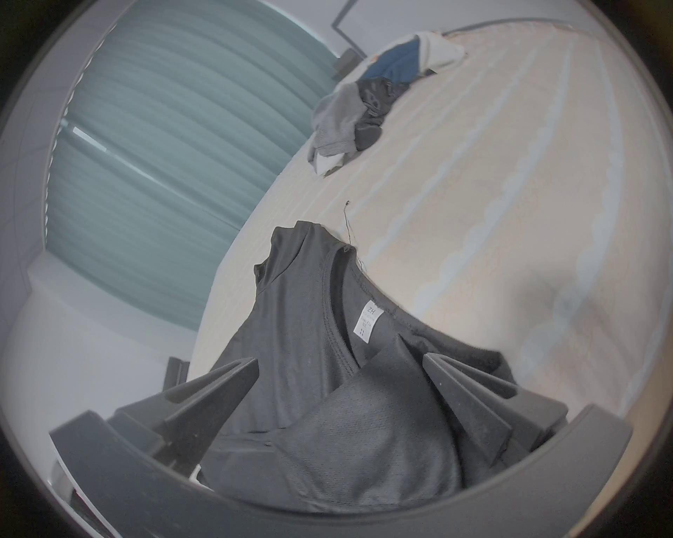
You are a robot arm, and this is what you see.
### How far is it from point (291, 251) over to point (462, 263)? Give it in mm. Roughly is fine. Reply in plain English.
The real-world distance between point (291, 251) and point (462, 263) is approximately 263mm.

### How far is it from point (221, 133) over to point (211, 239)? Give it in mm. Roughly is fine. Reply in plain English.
The real-world distance between point (221, 133) and point (211, 239) is approximately 925mm.

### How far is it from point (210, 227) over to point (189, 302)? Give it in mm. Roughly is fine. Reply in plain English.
The real-world distance between point (210, 227) and point (189, 302) is approximately 1071mm.

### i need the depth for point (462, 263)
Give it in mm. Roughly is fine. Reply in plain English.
The distance between the lens and point (462, 263) is 115mm.

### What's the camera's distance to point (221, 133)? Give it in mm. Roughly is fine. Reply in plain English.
The distance from the camera to point (221, 133) comes out to 1025mm.

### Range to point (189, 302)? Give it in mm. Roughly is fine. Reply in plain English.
From the lens, point (189, 302) is about 1801mm away.

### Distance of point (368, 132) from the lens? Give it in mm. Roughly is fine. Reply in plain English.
The estimated depth of point (368, 132) from the camera is 288mm.

